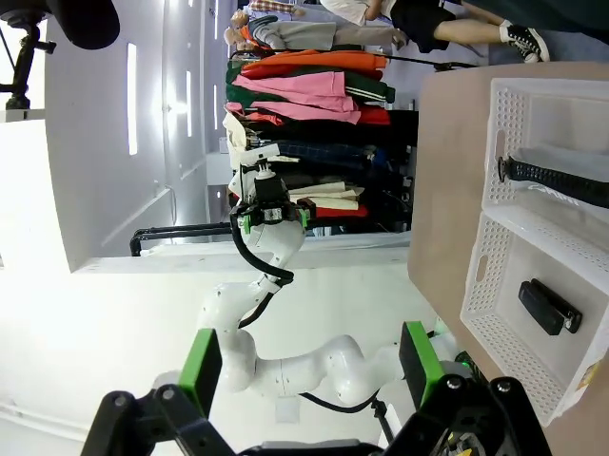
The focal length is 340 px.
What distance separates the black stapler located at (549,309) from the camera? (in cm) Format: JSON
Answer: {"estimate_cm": 38.4}
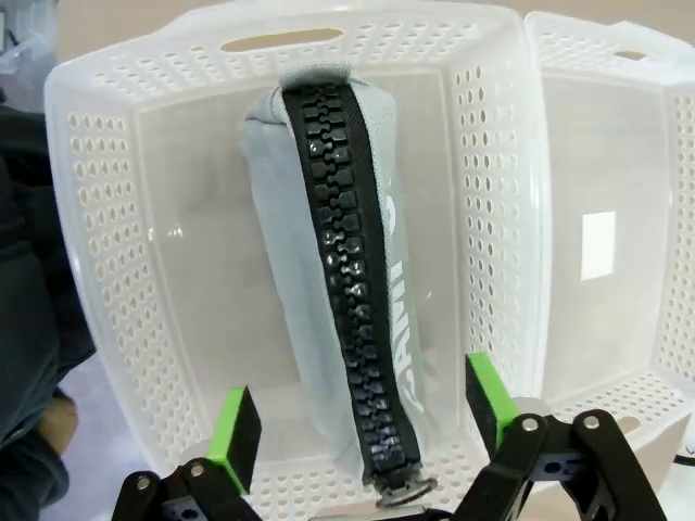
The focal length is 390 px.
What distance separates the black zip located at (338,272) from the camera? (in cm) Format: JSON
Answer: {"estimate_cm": 14.1}
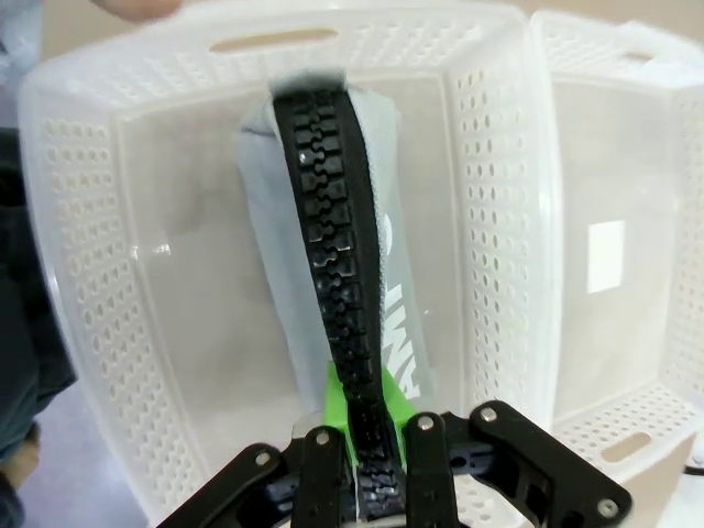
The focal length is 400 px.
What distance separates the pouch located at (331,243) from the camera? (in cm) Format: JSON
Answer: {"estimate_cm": 11.7}
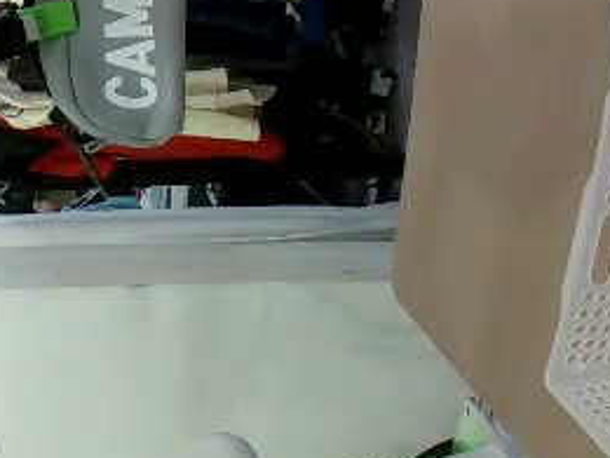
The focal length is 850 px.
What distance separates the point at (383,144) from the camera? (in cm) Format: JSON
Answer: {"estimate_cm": 281.9}
